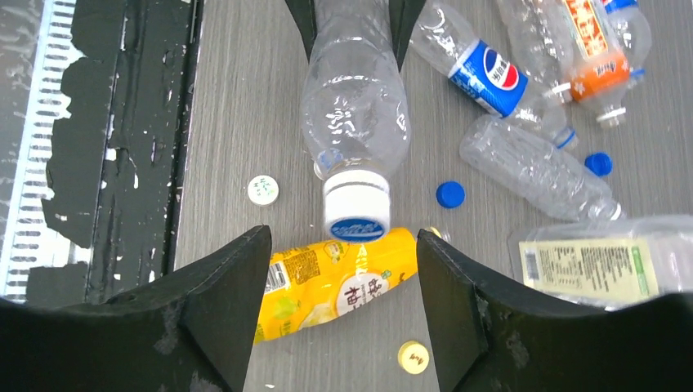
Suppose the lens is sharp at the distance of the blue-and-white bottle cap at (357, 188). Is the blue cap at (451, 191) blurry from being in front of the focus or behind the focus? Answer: behind the focus
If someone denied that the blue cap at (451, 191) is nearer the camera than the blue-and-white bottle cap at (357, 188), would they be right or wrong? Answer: right
